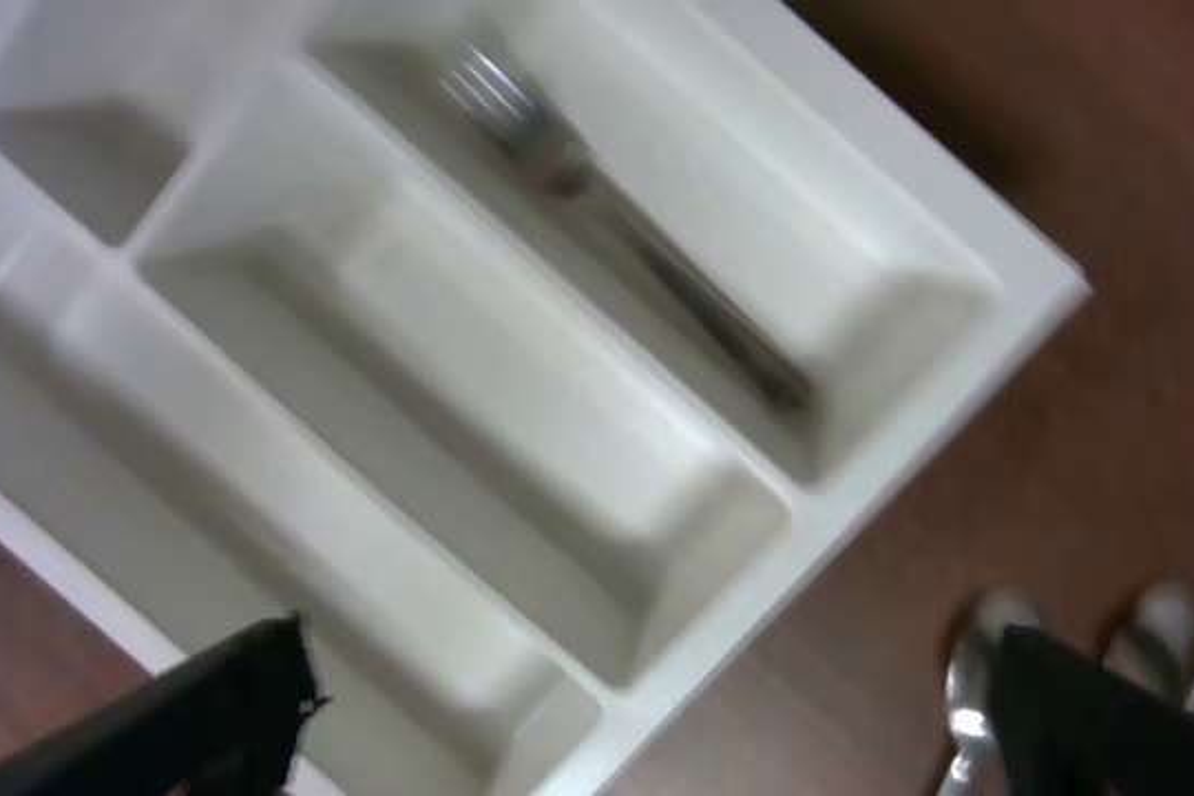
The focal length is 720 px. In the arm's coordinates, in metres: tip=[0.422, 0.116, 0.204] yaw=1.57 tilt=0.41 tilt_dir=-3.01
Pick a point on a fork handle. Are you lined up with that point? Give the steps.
Fork handle: at (721, 319)
Spot straight below the gripper: (675, 467)
Gap right in the image ~ 0.019 m
Gap up in the image ~ 0.062 m
Image right, in the arm's axes = (cos(yaw), sin(yaw)) = (cos(1.57), sin(1.57)) = (0.001, 1.000)
Image up, in the arm's axes = (-sin(yaw), cos(yaw)) = (-1.000, 0.001)
Move = gap right * image right + gap up * image up = 0.019 * (0.001, 1.000) + 0.062 * (-1.000, 0.001) = (-0.062, 0.019) m
New position = tip + move = (0.422, 0.116) + (-0.062, 0.019) = (0.360, 0.135) m
Distance to move = sqrt((-0.062)**2 + 0.019**2) = 0.065 m
Lined up (within 0.02 m)? 0.065 >= 0.02, so no
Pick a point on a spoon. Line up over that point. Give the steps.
Spoon: at (962, 706)
Spot straight below the gripper: (675, 467)
Gap right in the image ~ 0.124 m
Gap up in the image ~ -0.102 m
Image right, in the arm's axes = (cos(yaw), sin(yaw)) = (cos(1.57), sin(1.57)) = (0.001, 1.000)
Image up, in the arm's axes = (-sin(yaw), cos(yaw)) = (-1.000, 0.001)
Move = gap right * image right + gap up * image up = 0.124 * (0.001, 1.000) + (-0.102) * (-1.000, 0.001) = (0.102, 0.124) m
New position = tip + move = (0.422, 0.116) + (0.102, 0.124) = (0.524, 0.240) m
Distance to move = sqrt(0.102**2 + 0.124**2) = 0.161 m
Lined up already (within 0.02 m)? 0.161 >= 0.02, so no
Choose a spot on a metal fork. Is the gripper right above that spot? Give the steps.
Metal fork: at (540, 140)
Spot straight below the gripper: (675, 467)
Gap right in the image ~ -0.055 m
Gap up in the image ~ 0.135 m
Image right, in the arm's axes = (cos(yaw), sin(yaw)) = (cos(1.57), sin(1.57)) = (0.001, 1.000)
Image up, in the arm's axes = (-sin(yaw), cos(yaw)) = (-1.000, 0.001)
Move = gap right * image right + gap up * image up = -0.055 * (0.001, 1.000) + 0.135 * (-1.000, 0.001) = (-0.135, -0.055) m
New position = tip + move = (0.422, 0.116) + (-0.135, -0.055) = (0.287, 0.061) m
Distance to move = sqrt((-0.135)**2 + (-0.055)**2) = 0.146 m
Lined up (within 0.02 m)? 0.146 >= 0.02, so no
